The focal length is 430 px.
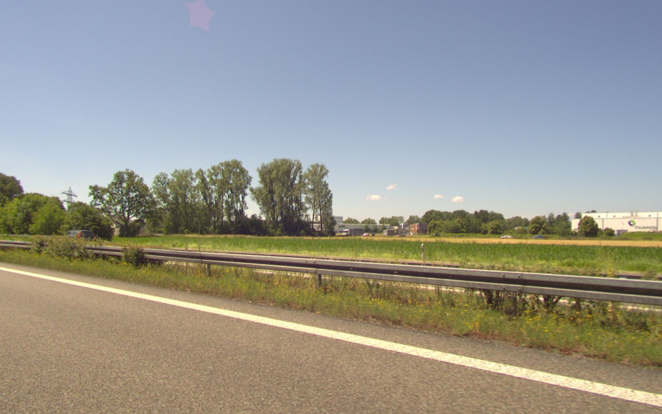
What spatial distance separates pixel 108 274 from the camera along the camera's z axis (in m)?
12.1

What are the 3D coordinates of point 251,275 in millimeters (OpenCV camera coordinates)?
(-2047, 1699, 10847)

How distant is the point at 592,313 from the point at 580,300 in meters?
0.24

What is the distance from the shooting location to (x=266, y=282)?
1058cm

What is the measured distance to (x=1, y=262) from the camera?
17.4m

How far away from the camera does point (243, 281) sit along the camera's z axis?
10935 mm

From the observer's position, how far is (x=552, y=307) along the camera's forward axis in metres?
6.69

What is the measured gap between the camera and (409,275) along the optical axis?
25.6 feet

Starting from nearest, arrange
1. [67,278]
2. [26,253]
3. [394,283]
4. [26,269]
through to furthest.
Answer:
[394,283] < [67,278] < [26,269] < [26,253]

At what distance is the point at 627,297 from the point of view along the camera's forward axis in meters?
5.99

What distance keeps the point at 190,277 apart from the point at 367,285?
5.90 metres

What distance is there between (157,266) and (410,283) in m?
9.19

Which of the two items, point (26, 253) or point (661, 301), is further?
point (26, 253)

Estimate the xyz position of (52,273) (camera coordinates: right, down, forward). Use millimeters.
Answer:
(-8839, 2035, 12894)

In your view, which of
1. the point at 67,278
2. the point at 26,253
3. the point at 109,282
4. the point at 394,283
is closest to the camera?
the point at 394,283

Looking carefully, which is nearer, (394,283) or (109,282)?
(394,283)

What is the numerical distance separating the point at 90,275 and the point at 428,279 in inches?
397

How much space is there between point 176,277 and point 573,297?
8.61 meters

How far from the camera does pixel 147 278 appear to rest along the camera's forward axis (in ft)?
36.7

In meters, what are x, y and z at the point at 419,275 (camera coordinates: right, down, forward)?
(1.55, 1.19, 7.79)

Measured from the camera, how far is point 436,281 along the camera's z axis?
296 inches

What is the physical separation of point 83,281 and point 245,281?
442cm

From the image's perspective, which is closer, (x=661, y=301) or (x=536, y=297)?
(x=661, y=301)
